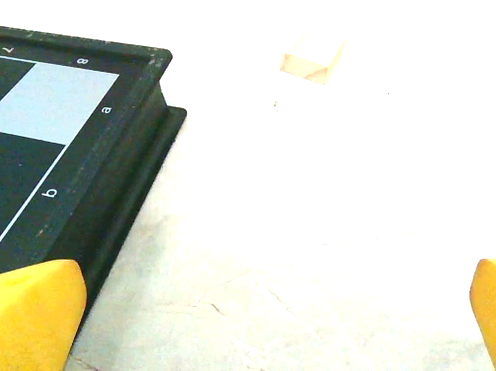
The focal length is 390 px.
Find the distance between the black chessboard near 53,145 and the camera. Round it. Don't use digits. fourteen centimetres
